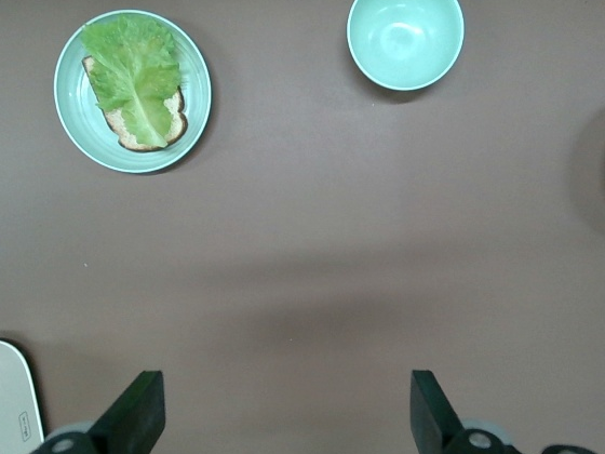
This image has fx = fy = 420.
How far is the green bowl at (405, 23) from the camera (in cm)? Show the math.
True size ≈ 13.5 cm
Edges: (347, 30), (464, 30)
Size in the image = 464 − 347 = 117 px
Distance = focal length × true size ÷ size in the image = 420 × 13.5 ÷ 117 = 48.5 cm
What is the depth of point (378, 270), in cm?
56.4
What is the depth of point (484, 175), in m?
0.547
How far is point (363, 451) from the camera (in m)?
0.594
